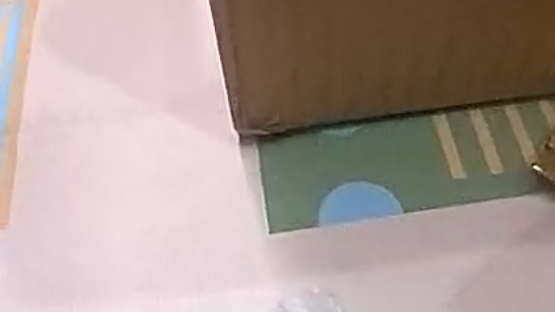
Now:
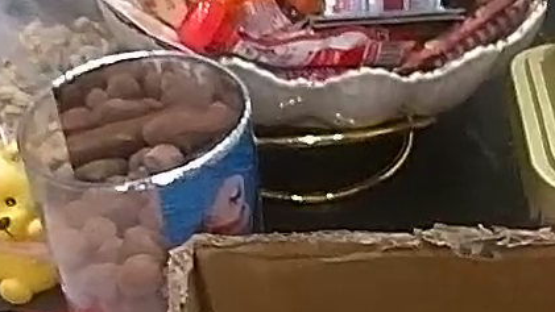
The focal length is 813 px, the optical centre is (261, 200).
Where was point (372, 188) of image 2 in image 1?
out of view
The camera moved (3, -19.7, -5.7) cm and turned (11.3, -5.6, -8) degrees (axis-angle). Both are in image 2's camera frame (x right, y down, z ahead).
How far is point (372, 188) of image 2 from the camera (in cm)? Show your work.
Match in image 1: out of view, so can't triangulate
Depth ≈ 49.6 cm
